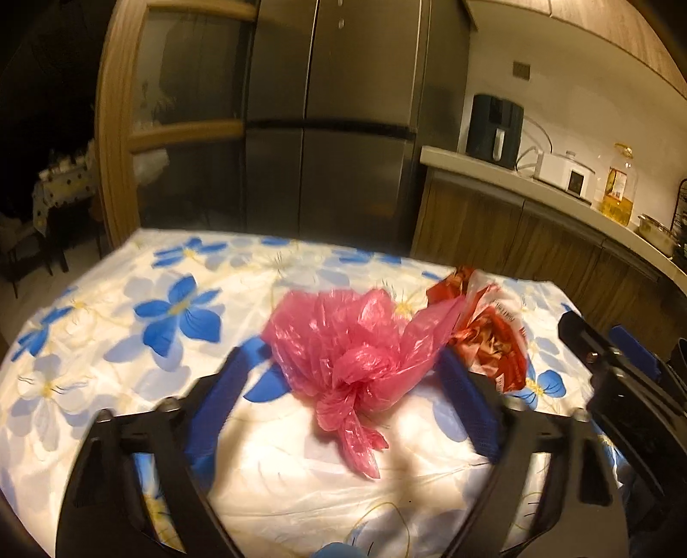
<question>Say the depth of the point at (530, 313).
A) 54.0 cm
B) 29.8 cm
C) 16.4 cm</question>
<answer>B)</answer>
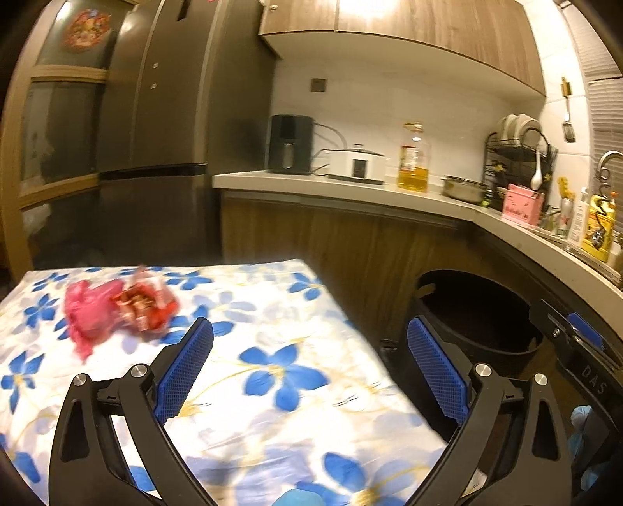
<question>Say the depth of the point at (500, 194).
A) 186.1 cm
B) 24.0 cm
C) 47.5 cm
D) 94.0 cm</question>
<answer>D)</answer>
